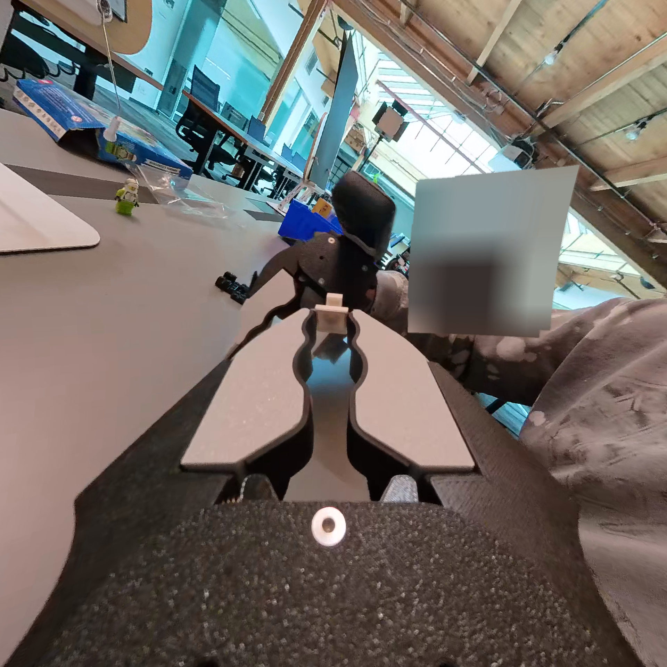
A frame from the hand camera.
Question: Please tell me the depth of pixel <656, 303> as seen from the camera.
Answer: 293mm

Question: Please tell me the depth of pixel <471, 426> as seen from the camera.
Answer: 72mm

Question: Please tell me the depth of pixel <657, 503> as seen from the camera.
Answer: 192mm

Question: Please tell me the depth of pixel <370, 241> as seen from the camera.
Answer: 215mm

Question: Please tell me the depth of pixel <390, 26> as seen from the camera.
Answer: 3930mm

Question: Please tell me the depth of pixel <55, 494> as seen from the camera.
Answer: 124mm

